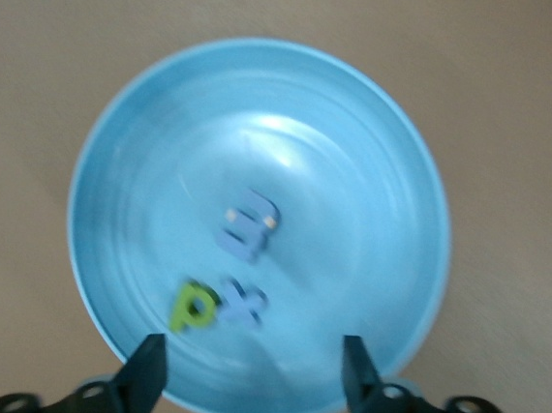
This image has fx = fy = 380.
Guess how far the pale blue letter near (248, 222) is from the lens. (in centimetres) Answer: 21
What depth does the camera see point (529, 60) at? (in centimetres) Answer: 18
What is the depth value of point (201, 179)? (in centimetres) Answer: 21
